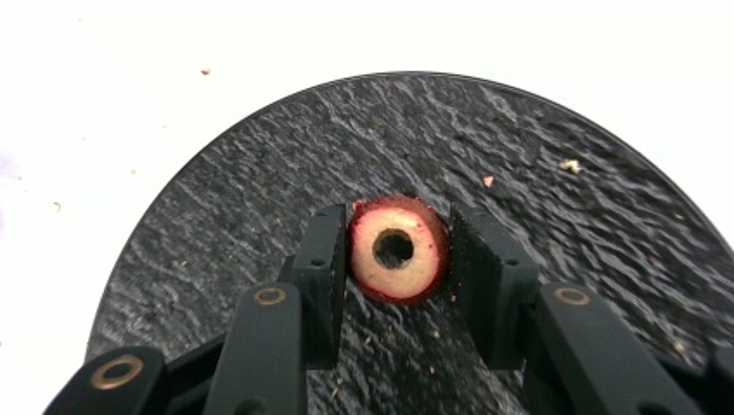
If I'm looking through this camera, how far away is the plate at 561,234?
=> 11.7 centimeters.
Which is the more faraway one, pixel 300,163 or pixel 502,346?
=> Pixel 300,163 is the more distant one.
how far away is pixel 646,25 from the camera in this shot
=> I'd estimate 14.1 centimeters.
Please tell me the depth of pixel 722,310 as seen from the camera.
=> The depth is 10.1 centimeters.
Check which of pixel 433,351 and pixel 470,56 is farther from the camera.
=> Pixel 470,56 is more distant.
What's the distance from my viewpoint to pixel 665,109?
=> Close to 13.4 centimeters.
Give the 3D distance separating pixel 646,25 and the plate at 561,234.
=> About 9.3 centimeters.
